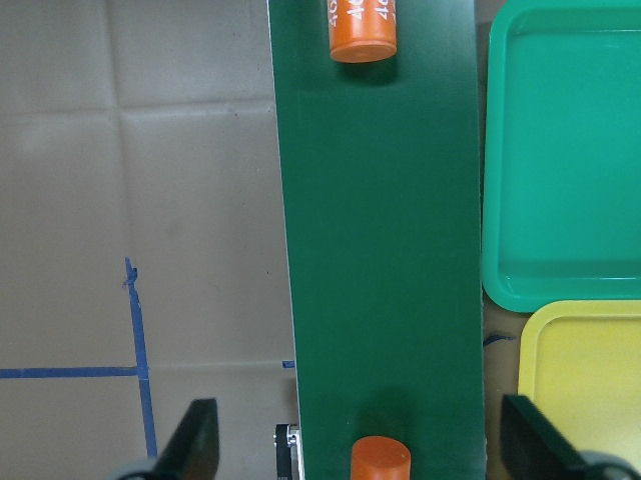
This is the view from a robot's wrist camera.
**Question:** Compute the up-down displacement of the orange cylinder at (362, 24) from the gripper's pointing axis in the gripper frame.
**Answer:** I'd say 0.185 m up.

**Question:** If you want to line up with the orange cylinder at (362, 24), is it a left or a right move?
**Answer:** My answer: right.

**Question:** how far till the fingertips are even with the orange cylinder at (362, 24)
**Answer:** 0.158 m or so.

